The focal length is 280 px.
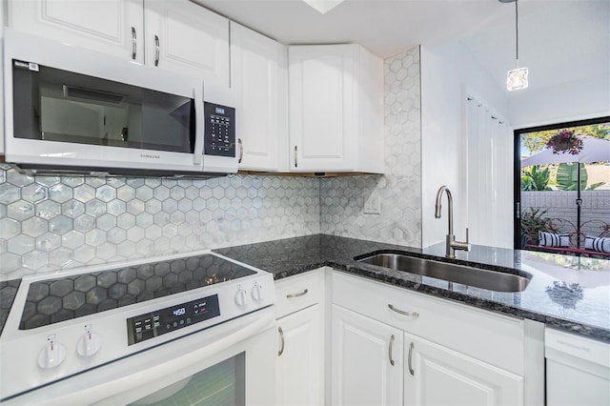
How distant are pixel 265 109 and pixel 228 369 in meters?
1.24

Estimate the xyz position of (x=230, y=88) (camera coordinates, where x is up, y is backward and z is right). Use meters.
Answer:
(0.57, -1.39, -0.37)

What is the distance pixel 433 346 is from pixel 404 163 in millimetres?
1067

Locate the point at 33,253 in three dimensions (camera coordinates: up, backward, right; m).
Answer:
(-0.20, -1.15, -1.11)

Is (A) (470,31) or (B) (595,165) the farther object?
(B) (595,165)

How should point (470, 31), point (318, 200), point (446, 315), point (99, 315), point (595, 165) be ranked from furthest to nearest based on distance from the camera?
point (595, 165), point (318, 200), point (470, 31), point (446, 315), point (99, 315)

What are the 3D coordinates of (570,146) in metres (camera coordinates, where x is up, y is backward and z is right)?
(0.63, -3.11, 2.93)

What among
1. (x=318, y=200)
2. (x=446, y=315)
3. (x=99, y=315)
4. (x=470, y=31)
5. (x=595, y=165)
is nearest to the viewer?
(x=99, y=315)

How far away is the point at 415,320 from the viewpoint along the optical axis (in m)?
1.14

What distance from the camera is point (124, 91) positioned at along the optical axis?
3.29 ft

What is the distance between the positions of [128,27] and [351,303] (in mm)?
1510

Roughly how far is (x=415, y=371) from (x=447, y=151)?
1.46 m

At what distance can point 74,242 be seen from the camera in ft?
4.03

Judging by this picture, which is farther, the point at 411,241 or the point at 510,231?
the point at 510,231

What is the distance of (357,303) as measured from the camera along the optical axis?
1.34 meters

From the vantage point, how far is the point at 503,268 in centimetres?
129

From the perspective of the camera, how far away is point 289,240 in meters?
1.97

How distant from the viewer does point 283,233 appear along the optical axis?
79.2 inches

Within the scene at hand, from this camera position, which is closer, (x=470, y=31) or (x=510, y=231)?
(x=470, y=31)

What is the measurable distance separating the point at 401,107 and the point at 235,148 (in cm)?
111

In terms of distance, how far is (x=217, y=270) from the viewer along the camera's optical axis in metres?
1.22

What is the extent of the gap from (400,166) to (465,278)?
745 millimetres

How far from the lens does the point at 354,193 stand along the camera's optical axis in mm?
2045
